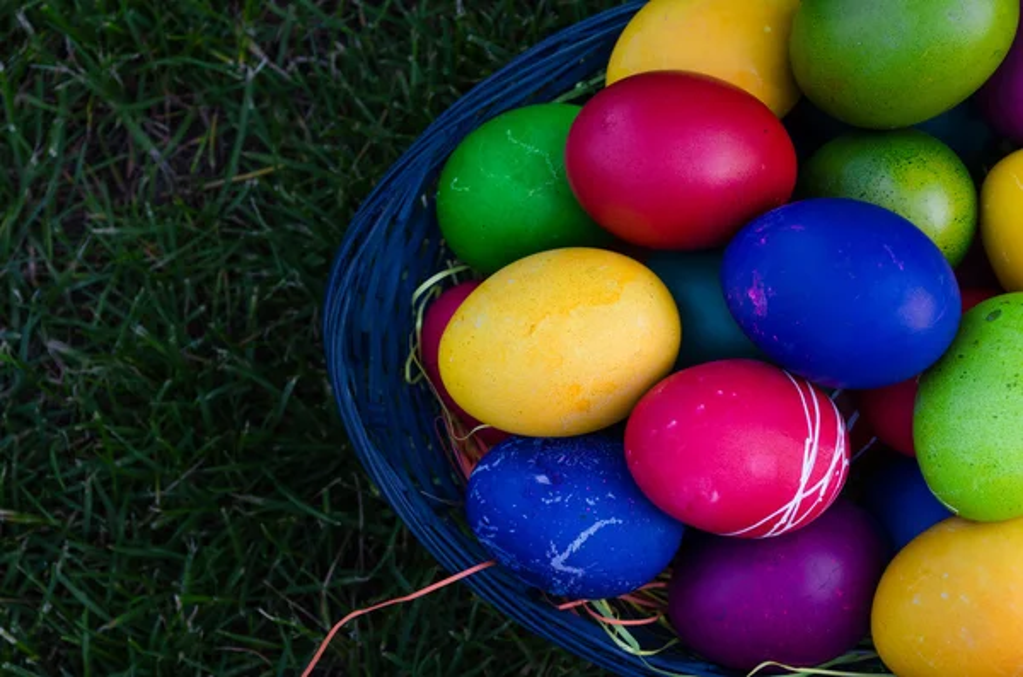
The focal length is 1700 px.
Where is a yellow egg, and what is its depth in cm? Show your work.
Pixel: (560, 343)
Opposite edges: (442, 377), (677, 309)
Size in pixels = sqrt((677 - 442)^2 + (377 - 309)^2) = 245 px
Physical size: about 5.8 cm
Distance from the camera = focal length * physical size / size in pixels = 1700 * 5.8 / 245 = 40.2 cm
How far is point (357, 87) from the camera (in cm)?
54.2
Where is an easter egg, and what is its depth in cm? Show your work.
Pixel: (841, 292)
Opposite edges: (725, 258), (957, 326)
Size in pixels = sqrt((957 - 725)^2 + (326 - 258)^2) = 242 px
Physical size: about 5.5 cm
Distance from the camera = focal length * physical size / size in pixels = 1700 * 5.5 / 242 = 38.6 cm
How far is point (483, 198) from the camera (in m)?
0.429
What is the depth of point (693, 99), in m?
0.400
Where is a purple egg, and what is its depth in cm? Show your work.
Pixel: (780, 592)
Opposite edges: (672, 623), (884, 563)
Size in pixels = sqrt((884 - 672)^2 + (623 - 563)^2) = 220 px
Physical size: about 5.3 cm
Distance from the camera = focal length * physical size / size in pixels = 1700 * 5.3 / 220 = 41.0 cm
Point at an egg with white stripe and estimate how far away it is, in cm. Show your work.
Pixel: (739, 449)
Opposite edges: (626, 435), (848, 462)
Size in pixels = sqrt((848 - 626)^2 + (462 - 435)^2) = 224 px
Physical size: about 5.1 cm
Distance from the camera = focal length * physical size / size in pixels = 1700 * 5.1 / 224 = 38.7 cm
